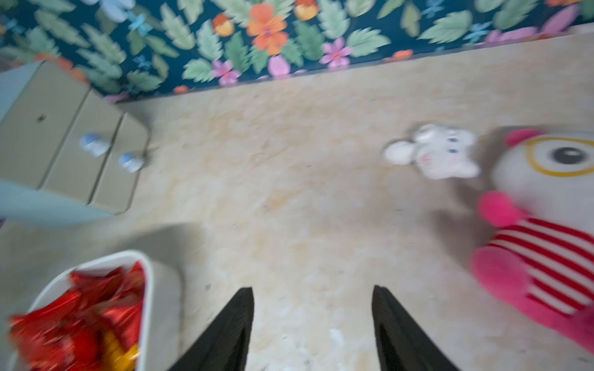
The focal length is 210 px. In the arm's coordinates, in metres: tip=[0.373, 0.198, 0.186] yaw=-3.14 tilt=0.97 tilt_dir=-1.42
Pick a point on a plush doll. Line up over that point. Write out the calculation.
Plush doll: at (533, 267)
Where the gripper would land: (331, 302)
Offset right in the picture ≈ 0.179 m
Offset up in the picture ≈ 0.027 m
Picture right, in the arm's axes = (cos(yaw), sin(yaw)) = (cos(-3.14), sin(-3.14)) = (-1.000, -0.002)
Picture up, in the arm's axes = (-sin(yaw), cos(yaw)) = (0.002, -1.000)
Move = offset right · picture right + offset up · picture up = 0.179 · (-1.000, -0.002) + 0.027 · (0.002, -1.000) = (-0.179, -0.027) m
New position = tip + move = (0.373, 0.198) + (-0.179, -0.027) = (0.194, 0.171) m
Distance to move = √((-0.179)² + (-0.027)²) = 0.181 m
Lined up before the move (within 0.02 m)? 0.181 ≥ 0.02, so no
